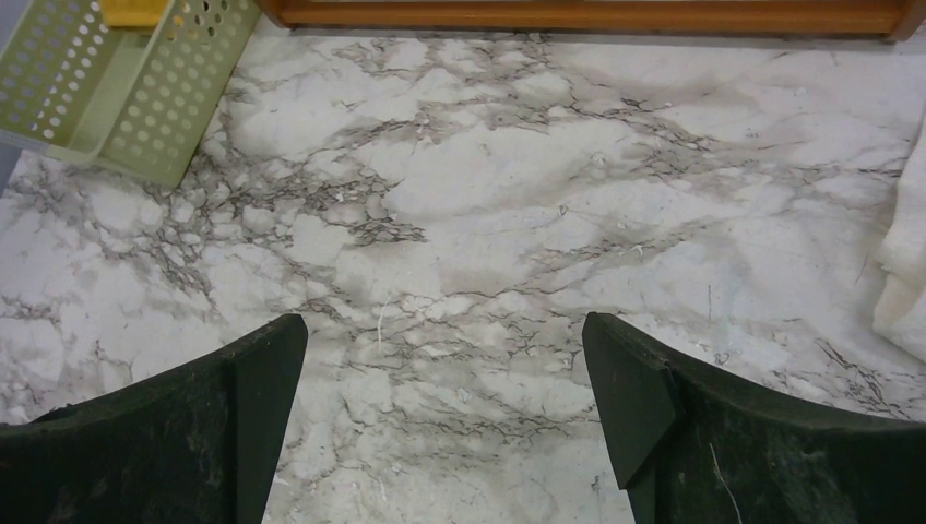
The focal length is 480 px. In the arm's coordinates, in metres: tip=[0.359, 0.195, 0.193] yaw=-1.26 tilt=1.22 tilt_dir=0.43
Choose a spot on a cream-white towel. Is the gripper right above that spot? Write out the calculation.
Cream-white towel: at (901, 253)
Spot straight below the gripper: (539, 373)
Gap right in the picture ≈ 0.197 m
Gap up in the picture ≈ 0.050 m
Picture right, in the arm's axes = (cos(yaw), sin(yaw)) = (cos(-1.26), sin(-1.26)) = (0.306, -0.952)
Picture up, in the arm's axes = (-sin(yaw), cos(yaw)) = (0.952, 0.306)
Move = gap right · picture right + gap up · picture up = 0.197 · (0.306, -0.952) + 0.050 · (0.952, 0.306) = (0.108, -0.172) m
Target = tip + move = (0.359, 0.195) + (0.108, -0.172) = (0.467, 0.023) m
Length of the move = √(0.108² + (-0.172)²) = 0.203 m
Lined up (within 0.02 m)? 0.203 ≥ 0.02, so no
